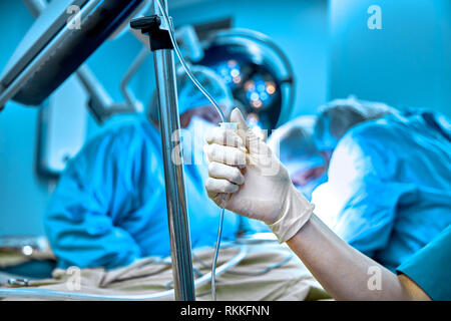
What's the as-the-crow-flies distance from the metal stand pole at pixel (170,149) to the surgical cap at pixel (344,118)? Report lengths in meters.
The segment joining the metal stand pole at pixel (170,149) and the surgical cap at pixel (344,118) has a length of 0.82 m.

Depth of the black clamp bracket from the viewer? Report lengths in meters.
From where the picture was taken, the black clamp bracket is about 0.88 m away.

Based on this photo, what's the distance between the black clamp bracket at pixel (153,31) and the surgeon in blue gown at pixel (134,193)? Report lengths in meters.
The direct distance between the black clamp bracket at pixel (153,31) and the surgeon in blue gown at pixel (134,193) works out to 0.80 m.

Give me the depth of the surgeon in blue gown at pixel (134,193). Report lengths in meters.
Measured from the camera, the surgeon in blue gown at pixel (134,193) is 1.62 m away.

